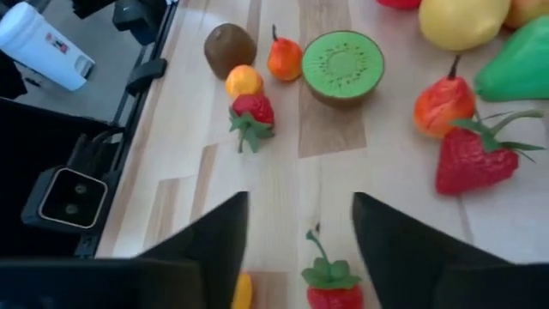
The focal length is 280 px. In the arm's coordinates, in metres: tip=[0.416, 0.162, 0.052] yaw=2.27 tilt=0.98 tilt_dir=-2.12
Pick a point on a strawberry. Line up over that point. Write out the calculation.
Strawberry: pixel (332, 281)
Going straight down, the gripper lands at: (341, 239)
Gap right in the image ≈ -0.004 m
Gap up in the image ≈ -0.023 m
Image right, in the arm's axes = (cos(yaw), sin(yaw)) = (cos(2.27), sin(2.27)) = (-0.644, 0.765)
Image up, in the arm's axes = (-sin(yaw), cos(yaw)) = (-0.765, -0.644)
Move = gap right × image right + gap up × image up = -0.004 × (-0.644, 0.765) + (-0.023) × (-0.765, -0.644) = (0.020, 0.012) m
Goal = tip + move = (0.416, 0.162) + (0.020, 0.012) = (0.436, 0.174) m
Distance to move = √(0.020² + 0.012²) = 0.023 m
Already lined up (within 0.02 m)? 0.023 ≥ 0.02, so no
